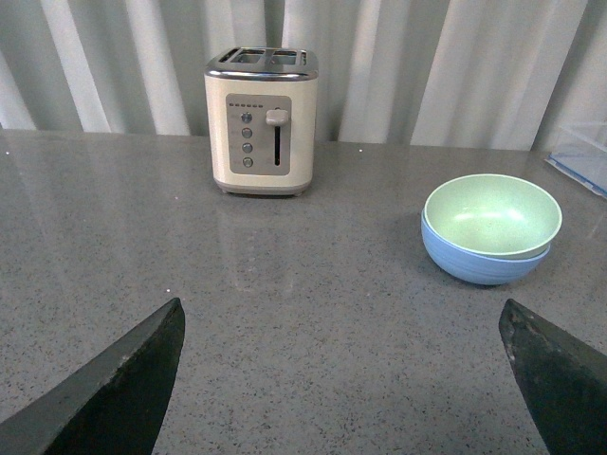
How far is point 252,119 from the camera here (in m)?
0.484

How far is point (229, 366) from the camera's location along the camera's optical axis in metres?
0.308

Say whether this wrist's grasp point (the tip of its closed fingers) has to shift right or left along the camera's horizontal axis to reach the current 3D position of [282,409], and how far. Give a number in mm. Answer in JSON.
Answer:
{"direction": "left", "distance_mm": 24}

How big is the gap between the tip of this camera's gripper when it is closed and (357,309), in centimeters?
27.8

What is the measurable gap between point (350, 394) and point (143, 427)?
0.236m

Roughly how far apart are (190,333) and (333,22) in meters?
0.593

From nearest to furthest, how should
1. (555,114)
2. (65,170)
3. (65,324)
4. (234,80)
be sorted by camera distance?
(65,324), (234,80), (65,170), (555,114)

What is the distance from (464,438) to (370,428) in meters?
0.066

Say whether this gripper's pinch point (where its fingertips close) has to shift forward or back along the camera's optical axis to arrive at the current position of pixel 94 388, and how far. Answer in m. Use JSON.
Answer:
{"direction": "back", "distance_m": 0.035}

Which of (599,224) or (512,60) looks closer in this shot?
(599,224)

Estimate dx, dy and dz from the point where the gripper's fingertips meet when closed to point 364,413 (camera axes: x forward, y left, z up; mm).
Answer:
(175, -36, -111)

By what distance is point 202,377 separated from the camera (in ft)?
0.979

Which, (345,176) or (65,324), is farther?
(345,176)

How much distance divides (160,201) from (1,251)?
19.5 cm

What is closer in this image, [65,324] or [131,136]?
[65,324]

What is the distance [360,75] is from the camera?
2.317ft

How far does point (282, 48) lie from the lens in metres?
0.655

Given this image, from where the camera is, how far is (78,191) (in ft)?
1.863

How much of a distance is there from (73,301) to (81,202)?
0.753 feet

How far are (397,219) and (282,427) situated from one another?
338 millimetres

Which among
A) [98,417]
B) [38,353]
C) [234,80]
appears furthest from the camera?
[234,80]

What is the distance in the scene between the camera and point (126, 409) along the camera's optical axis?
0.239 ft

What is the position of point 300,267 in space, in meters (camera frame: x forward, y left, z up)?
(0.425, 0.003, -0.039)

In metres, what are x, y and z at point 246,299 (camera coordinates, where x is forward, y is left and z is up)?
(0.378, 0.057, -0.066)

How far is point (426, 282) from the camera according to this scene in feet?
1.342

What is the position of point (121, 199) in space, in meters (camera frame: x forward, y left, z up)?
(0.552, 0.266, 0.049)

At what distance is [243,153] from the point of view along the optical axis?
0.509 meters
